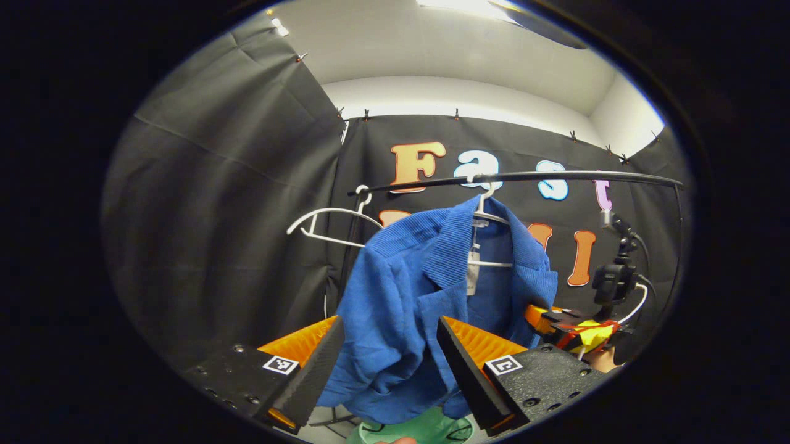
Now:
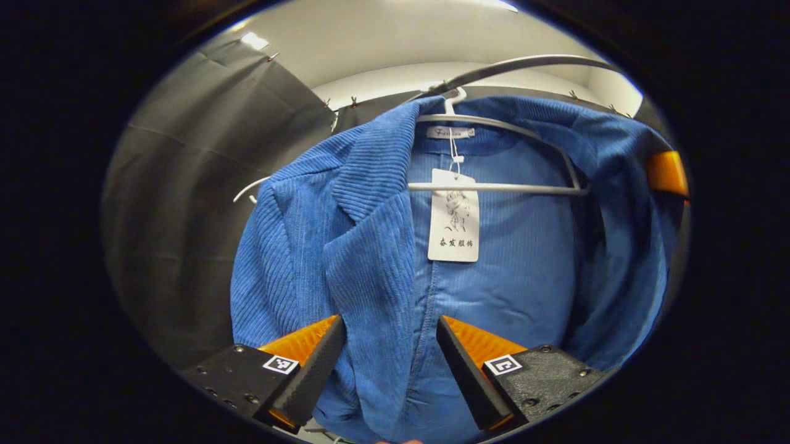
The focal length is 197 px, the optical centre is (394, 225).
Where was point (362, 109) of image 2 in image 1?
[373, 124]
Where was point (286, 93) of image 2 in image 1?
[308, 100]
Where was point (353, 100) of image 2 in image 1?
[365, 112]
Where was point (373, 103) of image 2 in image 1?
[386, 120]
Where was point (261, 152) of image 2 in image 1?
[281, 162]
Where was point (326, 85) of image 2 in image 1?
[337, 84]
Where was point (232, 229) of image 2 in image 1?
[253, 240]
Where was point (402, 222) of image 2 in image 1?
[465, 288]
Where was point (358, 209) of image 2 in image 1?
[443, 282]
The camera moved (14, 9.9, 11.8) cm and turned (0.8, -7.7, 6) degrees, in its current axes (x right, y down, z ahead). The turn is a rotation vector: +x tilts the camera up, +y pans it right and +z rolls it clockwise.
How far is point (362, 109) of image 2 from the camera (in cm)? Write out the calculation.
Same point in image 1: (373, 124)
Lens distortion: too large to triangulate
Depth by eye ≈ 95.8 cm
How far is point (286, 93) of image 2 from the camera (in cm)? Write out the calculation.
Same point in image 1: (308, 100)
Lens distortion: too large to triangulate
Depth by eye ≈ 63.4 cm
